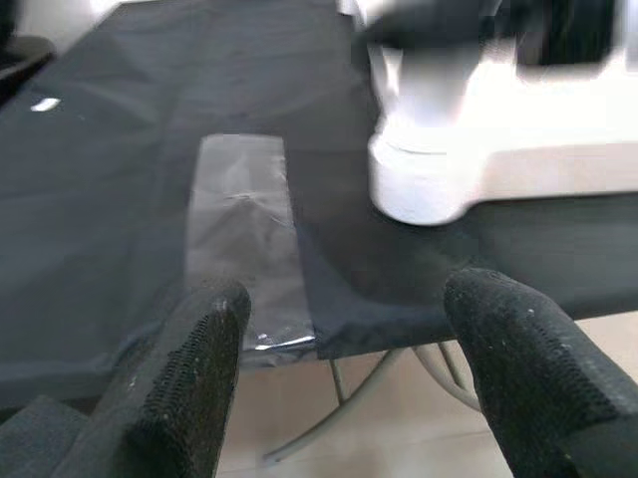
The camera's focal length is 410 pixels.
closer: the spot at pixel (503, 158) or the spot at pixel (502, 294): the spot at pixel (502, 294)
the spot at pixel (511, 266) depth: 20.0 centimetres
line length the spot at pixel (503, 158) to the spot at pixel (543, 448): 18.4 centimetres
depth at the spot at pixel (543, 448): 6.4 centimetres
depth order the spot at pixel (173, 127) vs the spot at pixel (483, 300) - farther: the spot at pixel (173, 127)
lens-to-spot at pixel (60, 414) distance: 6.2 centimetres
